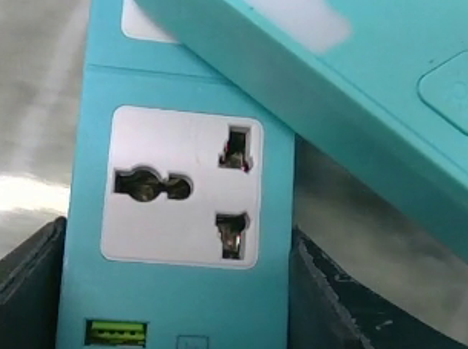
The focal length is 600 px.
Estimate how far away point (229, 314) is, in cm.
12.5
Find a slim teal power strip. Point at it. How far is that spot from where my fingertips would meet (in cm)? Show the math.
Where the fingertips would meet: pixel (179, 240), depth ≈ 14.9 cm
Slim teal power strip: pixel (175, 181), depth ≈ 12.9 cm
Forward = object depth - fingertip depth = 12.9 - 14.9 = -2.0 cm
Right of the fingertips ≈ 0.0 cm
Down from the fingertips ≈ -1.5 cm
Straight-line distance = √(forward² + right² + down²) = √((-2.0)² + 0.0² + (-1.5)²) = 2.5 cm
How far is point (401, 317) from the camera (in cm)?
9.1
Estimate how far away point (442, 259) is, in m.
0.165
